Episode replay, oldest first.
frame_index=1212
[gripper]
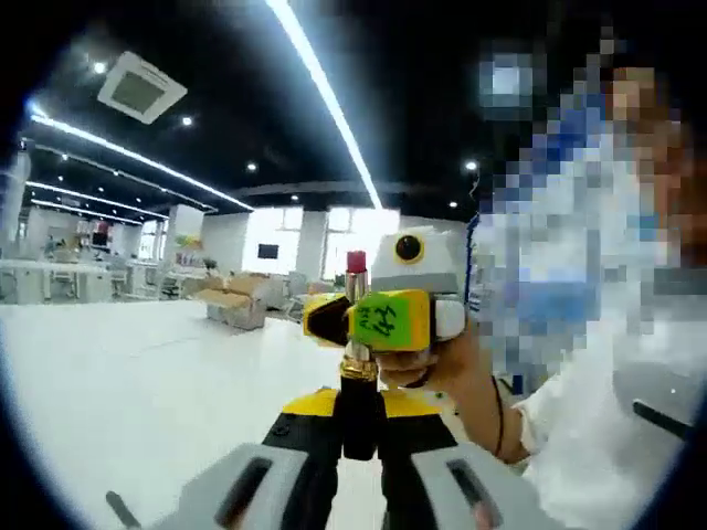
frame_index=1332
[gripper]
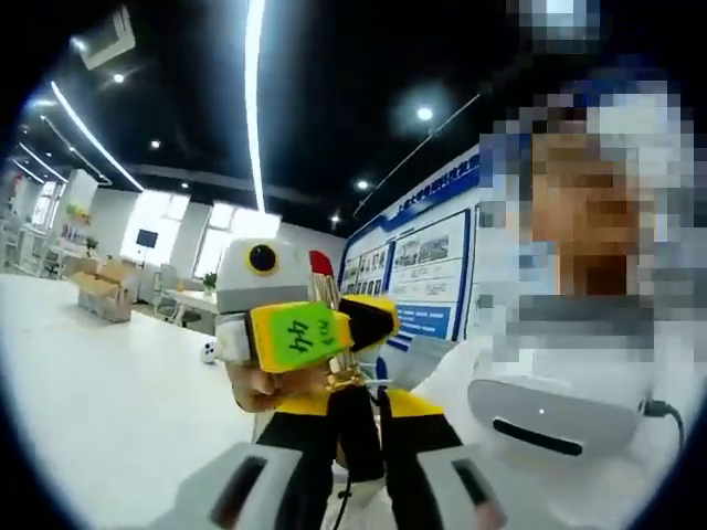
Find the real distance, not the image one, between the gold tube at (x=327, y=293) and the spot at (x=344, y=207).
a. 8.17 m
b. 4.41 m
b
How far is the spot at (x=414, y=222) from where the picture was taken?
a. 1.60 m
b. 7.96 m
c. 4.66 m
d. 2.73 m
d
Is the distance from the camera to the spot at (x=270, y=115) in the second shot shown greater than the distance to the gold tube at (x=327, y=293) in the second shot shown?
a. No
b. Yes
b
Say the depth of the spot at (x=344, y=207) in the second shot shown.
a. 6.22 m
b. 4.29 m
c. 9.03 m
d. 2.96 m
b
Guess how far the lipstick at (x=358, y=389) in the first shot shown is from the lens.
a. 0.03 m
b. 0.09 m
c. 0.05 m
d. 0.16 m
b
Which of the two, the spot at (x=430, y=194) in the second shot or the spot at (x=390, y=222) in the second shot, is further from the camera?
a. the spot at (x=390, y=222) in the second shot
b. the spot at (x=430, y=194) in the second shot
a
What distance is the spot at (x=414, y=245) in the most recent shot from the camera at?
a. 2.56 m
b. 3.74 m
a
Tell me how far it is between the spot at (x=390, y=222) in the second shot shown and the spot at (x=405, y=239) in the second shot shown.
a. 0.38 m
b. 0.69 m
b
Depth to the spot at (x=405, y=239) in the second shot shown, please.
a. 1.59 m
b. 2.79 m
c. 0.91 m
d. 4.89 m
b
